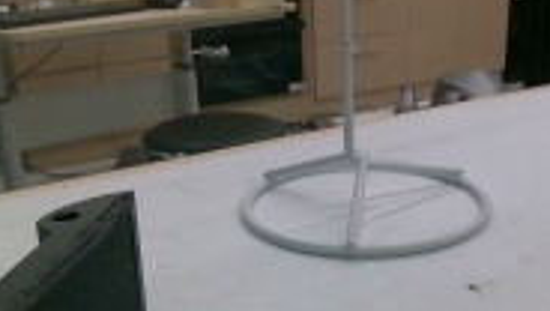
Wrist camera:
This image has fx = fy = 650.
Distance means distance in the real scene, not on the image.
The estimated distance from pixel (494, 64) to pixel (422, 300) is 3487 mm.
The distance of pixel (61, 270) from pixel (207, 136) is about 1294 mm.
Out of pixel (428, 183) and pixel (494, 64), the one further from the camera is pixel (494, 64).
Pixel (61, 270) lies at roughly 74 mm from the camera.
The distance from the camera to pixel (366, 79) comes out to 3155 mm.
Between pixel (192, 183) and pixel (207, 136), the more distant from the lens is pixel (207, 136).
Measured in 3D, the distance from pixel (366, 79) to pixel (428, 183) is 2813 mm.
